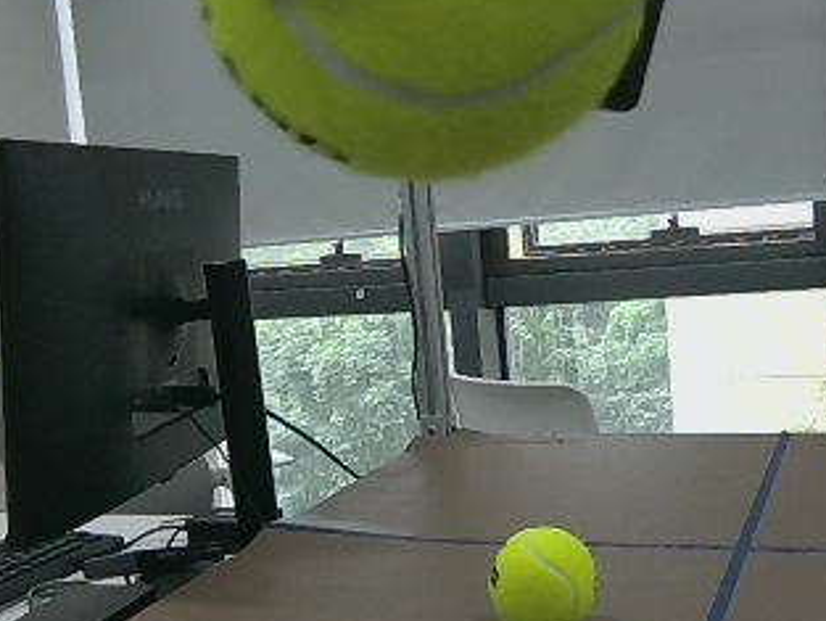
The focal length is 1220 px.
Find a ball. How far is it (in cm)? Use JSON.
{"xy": [476, 25], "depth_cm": 18.6}
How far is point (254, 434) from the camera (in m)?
1.166
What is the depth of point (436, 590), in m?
0.863
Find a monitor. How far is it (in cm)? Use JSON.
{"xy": [130, 365], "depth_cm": 110.5}
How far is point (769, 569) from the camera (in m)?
0.853
